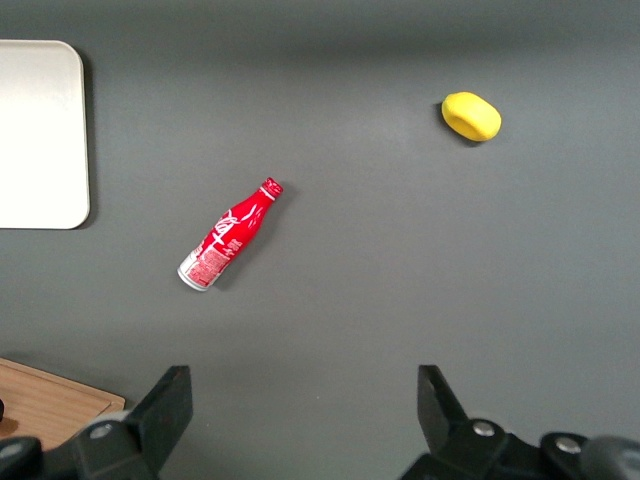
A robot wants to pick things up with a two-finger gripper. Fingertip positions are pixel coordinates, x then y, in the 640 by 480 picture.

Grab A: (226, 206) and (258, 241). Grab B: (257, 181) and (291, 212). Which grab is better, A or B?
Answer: A

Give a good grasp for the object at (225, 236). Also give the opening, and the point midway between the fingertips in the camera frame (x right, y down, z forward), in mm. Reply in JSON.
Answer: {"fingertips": [[214, 216], [253, 249]], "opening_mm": 72, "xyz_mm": [-127, -11, 540]}

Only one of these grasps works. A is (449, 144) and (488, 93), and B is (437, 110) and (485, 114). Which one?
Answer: A

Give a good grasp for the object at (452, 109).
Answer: [[463, 146], [475, 89]]

